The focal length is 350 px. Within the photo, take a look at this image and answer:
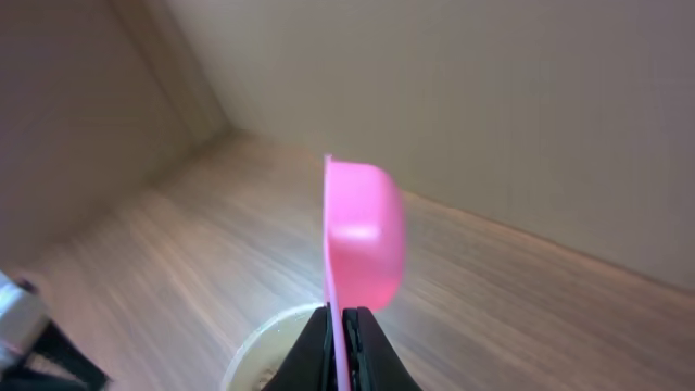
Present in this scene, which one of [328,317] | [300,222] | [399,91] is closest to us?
[328,317]

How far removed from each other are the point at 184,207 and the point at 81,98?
327 millimetres

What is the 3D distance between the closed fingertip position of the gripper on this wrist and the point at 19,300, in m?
0.21

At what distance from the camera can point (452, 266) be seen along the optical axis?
47.6cm

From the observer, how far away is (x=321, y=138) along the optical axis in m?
0.70

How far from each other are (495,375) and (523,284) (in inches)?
4.73

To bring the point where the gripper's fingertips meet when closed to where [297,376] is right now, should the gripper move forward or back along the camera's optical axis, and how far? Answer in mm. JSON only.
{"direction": "back", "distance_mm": 36}

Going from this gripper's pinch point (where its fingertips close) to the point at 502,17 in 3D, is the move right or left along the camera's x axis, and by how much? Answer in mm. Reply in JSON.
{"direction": "right", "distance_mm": 150}

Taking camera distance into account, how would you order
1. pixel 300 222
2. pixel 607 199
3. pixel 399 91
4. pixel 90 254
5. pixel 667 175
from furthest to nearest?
pixel 90 254
pixel 300 222
pixel 399 91
pixel 607 199
pixel 667 175

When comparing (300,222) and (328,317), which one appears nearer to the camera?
(328,317)

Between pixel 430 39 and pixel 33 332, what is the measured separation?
1.473 ft

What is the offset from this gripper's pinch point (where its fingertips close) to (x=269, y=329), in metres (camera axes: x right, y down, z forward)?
(-0.076, 0.105, 0.269)

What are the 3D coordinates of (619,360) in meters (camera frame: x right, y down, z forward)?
(0.275, 0.165, 0.348)

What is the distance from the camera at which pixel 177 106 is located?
884mm

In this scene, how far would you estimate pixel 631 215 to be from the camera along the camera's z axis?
366 mm

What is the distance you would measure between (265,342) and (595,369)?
33.3 cm

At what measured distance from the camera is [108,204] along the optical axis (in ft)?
2.77

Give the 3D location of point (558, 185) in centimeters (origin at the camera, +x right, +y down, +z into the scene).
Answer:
(24.8, -1.1, 40.3)

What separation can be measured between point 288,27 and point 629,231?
1.739 ft

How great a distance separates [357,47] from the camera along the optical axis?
47.9cm

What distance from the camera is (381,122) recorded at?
0.55 meters

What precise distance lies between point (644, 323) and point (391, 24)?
43.0cm

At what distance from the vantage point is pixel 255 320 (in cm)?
49.4

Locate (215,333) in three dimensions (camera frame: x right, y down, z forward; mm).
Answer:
(-181, 197, 495)

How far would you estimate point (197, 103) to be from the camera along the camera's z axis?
0.91 meters

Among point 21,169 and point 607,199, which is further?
point 21,169
